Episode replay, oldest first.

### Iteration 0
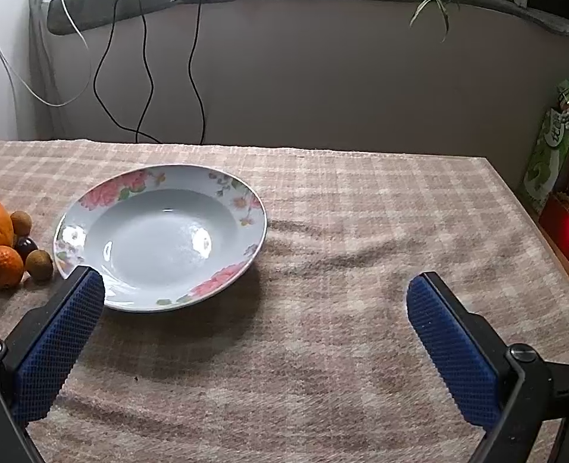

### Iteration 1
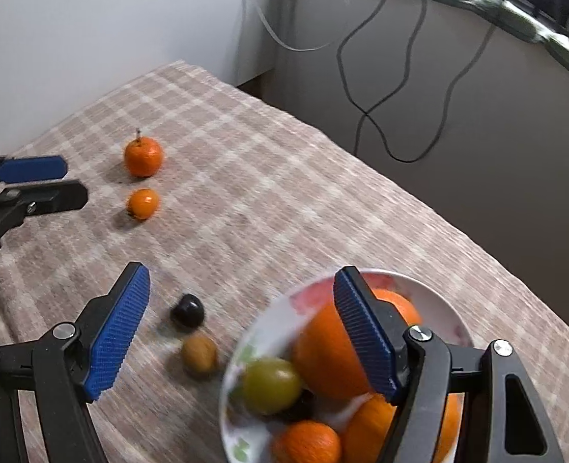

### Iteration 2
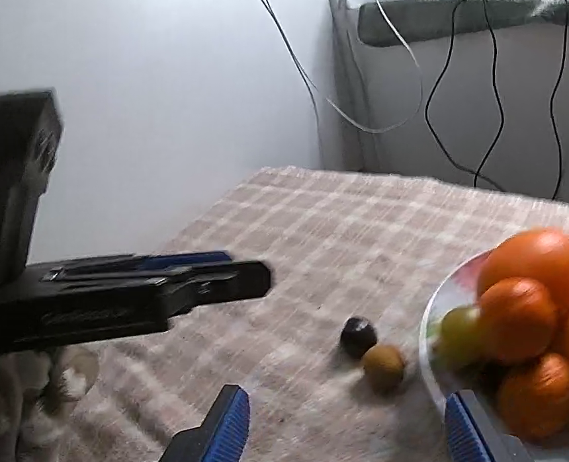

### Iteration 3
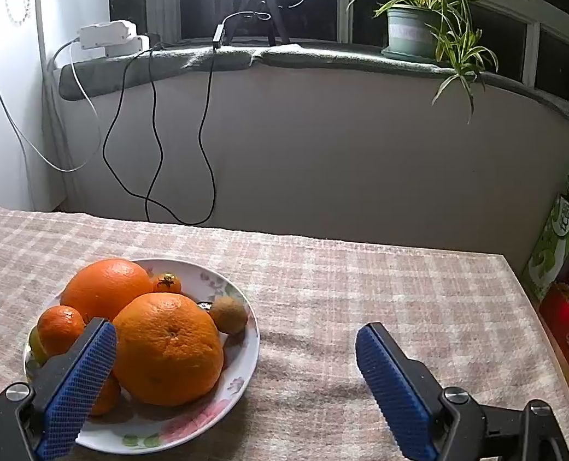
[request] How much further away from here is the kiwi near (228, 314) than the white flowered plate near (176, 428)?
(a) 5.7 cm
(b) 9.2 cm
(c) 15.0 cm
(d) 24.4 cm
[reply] a
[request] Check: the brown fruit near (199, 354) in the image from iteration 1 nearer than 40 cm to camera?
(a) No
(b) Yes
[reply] b
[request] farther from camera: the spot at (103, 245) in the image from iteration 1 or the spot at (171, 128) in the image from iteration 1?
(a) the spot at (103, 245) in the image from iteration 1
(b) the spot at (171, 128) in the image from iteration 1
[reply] b
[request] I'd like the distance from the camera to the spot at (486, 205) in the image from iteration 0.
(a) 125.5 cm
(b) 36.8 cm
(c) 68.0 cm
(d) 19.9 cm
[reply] b
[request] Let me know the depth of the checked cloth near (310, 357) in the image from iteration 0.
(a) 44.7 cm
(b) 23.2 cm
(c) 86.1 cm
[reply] b
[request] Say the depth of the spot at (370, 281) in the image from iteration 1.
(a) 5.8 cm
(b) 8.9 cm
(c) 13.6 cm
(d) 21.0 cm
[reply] d
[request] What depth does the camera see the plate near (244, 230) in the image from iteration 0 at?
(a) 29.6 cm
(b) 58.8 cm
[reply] a
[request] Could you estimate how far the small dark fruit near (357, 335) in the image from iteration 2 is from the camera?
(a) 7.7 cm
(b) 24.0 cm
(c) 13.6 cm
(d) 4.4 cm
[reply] b
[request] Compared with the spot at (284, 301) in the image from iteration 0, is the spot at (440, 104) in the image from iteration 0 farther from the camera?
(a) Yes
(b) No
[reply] a
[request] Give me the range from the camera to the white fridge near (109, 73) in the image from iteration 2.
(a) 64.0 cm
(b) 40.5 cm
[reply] b
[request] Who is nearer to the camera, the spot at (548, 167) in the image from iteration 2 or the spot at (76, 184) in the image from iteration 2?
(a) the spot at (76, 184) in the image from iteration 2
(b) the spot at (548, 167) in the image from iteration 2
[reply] a
